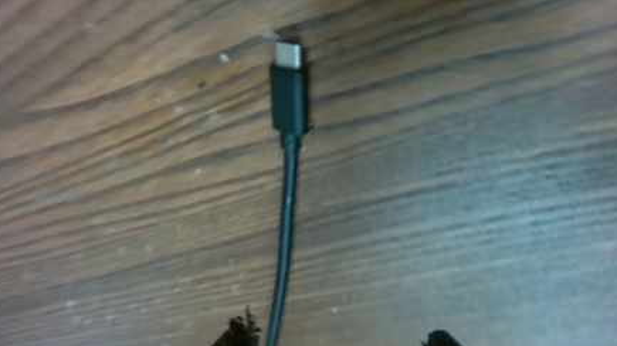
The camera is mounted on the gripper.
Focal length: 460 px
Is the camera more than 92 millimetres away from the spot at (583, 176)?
yes
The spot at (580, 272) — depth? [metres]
Depth: 0.148 metres.
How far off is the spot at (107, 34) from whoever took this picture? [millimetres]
It's roughly 150 millimetres from the lens.
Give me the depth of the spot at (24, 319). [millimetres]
The camera is 241 millimetres from the spot at (24, 319).
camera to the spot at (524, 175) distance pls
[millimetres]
The spot at (524, 175) sits about 136 millimetres away.
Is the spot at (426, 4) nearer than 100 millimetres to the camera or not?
no
